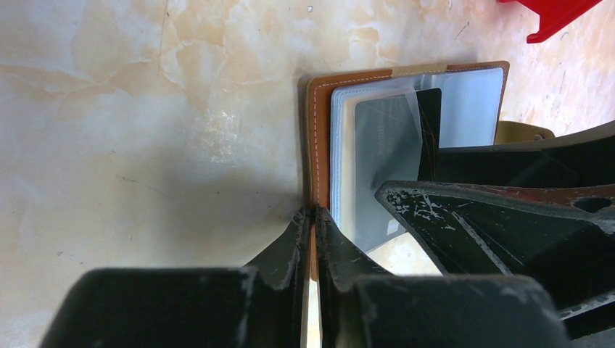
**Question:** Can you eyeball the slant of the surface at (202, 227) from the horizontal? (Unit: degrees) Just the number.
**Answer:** 0

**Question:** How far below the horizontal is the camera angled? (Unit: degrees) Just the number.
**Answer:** 49

